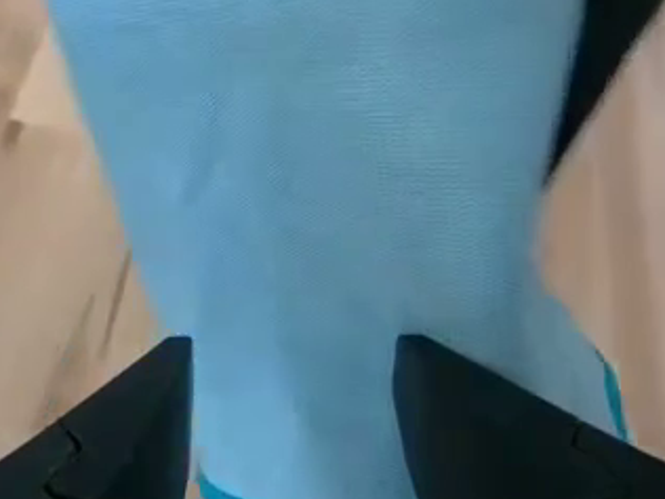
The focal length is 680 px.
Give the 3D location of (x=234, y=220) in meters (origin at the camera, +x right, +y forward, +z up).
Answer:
(-0.016, 0.109, 0.005)

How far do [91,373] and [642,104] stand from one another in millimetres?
393

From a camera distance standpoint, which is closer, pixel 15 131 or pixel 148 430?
pixel 148 430

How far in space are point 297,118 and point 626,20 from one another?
49 mm

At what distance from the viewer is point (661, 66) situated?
50.3 cm

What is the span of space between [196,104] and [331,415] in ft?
0.189

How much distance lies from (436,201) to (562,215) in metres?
0.346

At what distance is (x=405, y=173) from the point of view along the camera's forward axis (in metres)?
0.101

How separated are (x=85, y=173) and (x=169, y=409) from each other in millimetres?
305

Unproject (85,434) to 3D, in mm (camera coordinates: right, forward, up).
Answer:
(-26, 69, -19)

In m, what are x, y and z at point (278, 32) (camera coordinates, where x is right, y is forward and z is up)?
(-0.008, 0.095, 0.030)

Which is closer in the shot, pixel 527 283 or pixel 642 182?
pixel 527 283

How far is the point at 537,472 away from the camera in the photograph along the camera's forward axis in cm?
7.1

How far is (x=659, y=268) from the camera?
428mm

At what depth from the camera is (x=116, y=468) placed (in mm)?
62

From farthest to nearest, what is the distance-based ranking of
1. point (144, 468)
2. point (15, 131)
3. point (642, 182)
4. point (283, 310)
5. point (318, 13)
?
point (642, 182) → point (15, 131) → point (283, 310) → point (318, 13) → point (144, 468)

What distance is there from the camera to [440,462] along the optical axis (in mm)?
93

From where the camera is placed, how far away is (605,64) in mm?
104

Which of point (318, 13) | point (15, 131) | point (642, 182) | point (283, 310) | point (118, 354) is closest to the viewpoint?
point (318, 13)

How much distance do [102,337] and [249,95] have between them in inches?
10.02

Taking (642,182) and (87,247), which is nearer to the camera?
(87,247)

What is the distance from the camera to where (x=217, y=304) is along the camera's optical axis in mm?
116

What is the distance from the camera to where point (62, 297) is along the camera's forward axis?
12.83 inches
